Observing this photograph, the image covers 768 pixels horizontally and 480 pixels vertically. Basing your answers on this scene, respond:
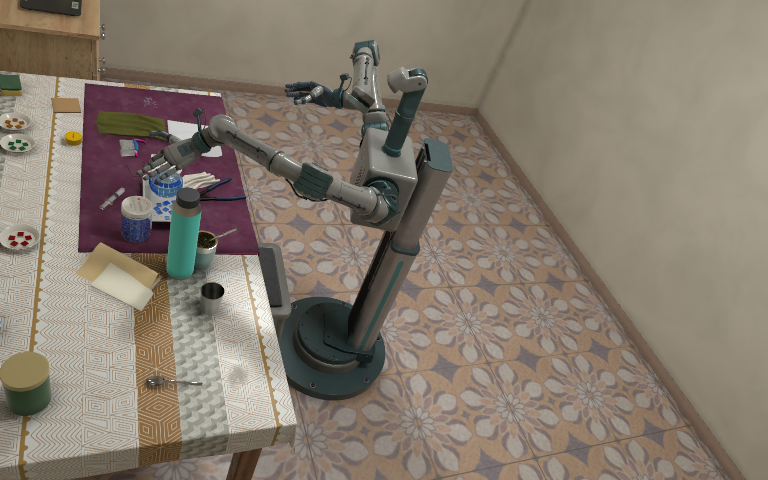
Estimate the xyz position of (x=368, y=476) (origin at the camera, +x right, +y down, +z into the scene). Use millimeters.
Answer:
(-61, 930, 2279)

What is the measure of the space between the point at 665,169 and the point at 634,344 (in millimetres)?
1009

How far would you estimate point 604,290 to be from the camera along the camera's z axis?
3548mm

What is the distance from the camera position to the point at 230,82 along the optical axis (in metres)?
3.914

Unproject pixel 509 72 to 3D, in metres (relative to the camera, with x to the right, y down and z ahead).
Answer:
(0.951, -1.269, 4.391)

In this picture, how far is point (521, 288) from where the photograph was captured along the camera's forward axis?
3397 mm

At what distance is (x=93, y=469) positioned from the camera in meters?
1.349

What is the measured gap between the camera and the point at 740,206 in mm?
2793

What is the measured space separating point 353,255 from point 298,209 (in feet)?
1.417

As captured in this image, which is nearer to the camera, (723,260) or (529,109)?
(723,260)

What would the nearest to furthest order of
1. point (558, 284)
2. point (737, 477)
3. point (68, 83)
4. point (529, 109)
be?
point (68, 83) < point (737, 477) < point (558, 284) < point (529, 109)

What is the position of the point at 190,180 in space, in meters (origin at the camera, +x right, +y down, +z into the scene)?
(-0.679, -0.209, 2.032)

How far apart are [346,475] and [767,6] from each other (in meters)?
2.797

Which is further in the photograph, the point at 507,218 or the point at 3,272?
the point at 507,218

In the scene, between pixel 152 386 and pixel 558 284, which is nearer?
pixel 152 386

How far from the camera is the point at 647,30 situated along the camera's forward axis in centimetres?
326.8

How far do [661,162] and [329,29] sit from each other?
2.237 m

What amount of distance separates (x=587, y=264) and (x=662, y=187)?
2.304 ft

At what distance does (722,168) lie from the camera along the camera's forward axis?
2.874 meters

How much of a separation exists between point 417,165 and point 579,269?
2.090 metres

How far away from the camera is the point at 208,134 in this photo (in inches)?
67.06

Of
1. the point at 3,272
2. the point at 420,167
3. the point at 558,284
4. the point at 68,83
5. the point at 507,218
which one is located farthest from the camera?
the point at 507,218

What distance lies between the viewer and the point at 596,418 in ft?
9.367
